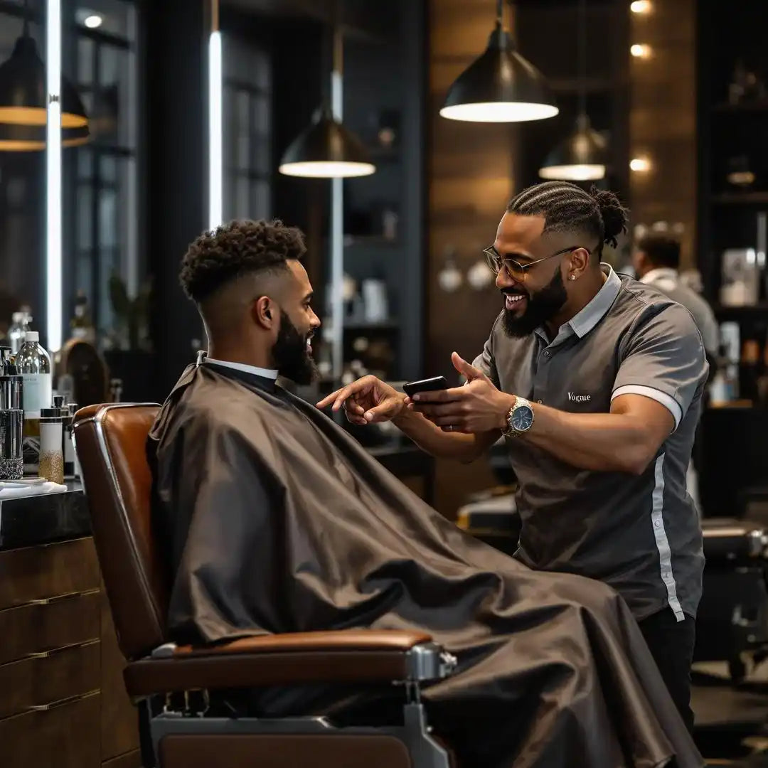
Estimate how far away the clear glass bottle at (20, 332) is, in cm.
361.7
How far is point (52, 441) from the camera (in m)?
2.945
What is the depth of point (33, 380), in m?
3.115
